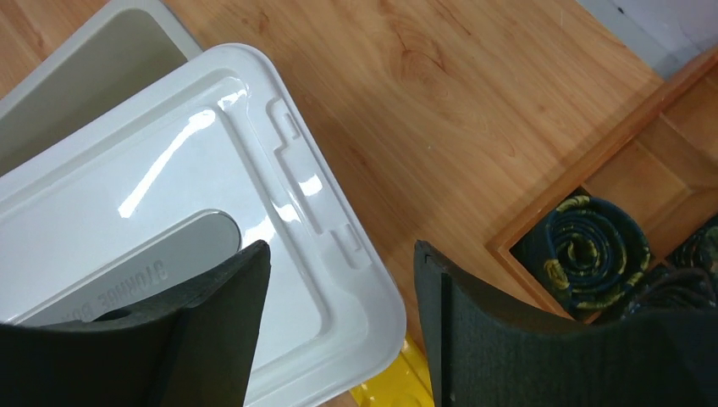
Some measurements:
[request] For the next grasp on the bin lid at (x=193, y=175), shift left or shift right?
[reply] Left
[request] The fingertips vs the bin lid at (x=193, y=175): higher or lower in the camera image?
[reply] Lower
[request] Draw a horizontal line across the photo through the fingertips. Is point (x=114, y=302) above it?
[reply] No
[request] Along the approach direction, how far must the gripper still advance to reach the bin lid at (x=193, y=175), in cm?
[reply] 6.4 cm
